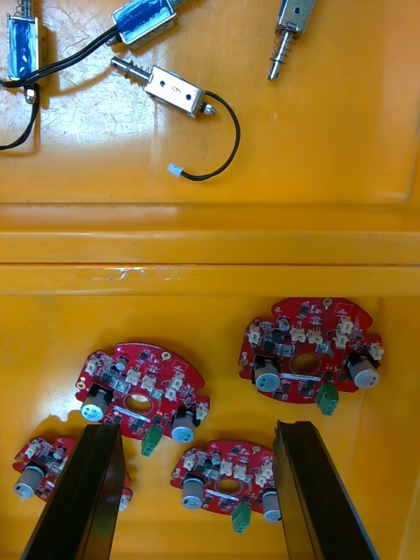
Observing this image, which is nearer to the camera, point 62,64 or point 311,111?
point 62,64

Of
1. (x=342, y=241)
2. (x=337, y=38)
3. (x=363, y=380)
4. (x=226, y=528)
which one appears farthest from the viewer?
(x=226, y=528)

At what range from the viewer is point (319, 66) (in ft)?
0.614

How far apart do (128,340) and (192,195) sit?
0.355 ft

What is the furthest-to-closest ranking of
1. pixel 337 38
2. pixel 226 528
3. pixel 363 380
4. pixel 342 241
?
pixel 226 528, pixel 363 380, pixel 337 38, pixel 342 241

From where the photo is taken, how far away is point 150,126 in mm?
197

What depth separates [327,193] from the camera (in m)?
0.207

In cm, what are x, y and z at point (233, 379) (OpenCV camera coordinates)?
(2.2, 7.7, 24.6)

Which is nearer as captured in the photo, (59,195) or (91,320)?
(59,195)

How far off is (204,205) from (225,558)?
0.311 m

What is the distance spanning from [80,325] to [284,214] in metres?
0.153

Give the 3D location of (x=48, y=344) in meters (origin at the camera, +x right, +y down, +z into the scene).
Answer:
(-0.107, 0.051, 0.238)

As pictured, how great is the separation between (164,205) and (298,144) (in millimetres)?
86

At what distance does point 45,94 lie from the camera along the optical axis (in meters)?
0.192

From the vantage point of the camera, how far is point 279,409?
0.254 metres

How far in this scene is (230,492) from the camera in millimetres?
272

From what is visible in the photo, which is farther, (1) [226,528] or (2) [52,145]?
(1) [226,528]

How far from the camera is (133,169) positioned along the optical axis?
20.4 cm

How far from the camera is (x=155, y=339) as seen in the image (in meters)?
0.237

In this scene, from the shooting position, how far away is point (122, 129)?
19.7cm

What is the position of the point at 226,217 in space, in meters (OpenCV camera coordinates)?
(0.012, -0.028, 0.176)

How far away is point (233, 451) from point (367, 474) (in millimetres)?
100

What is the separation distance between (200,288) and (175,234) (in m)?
0.027
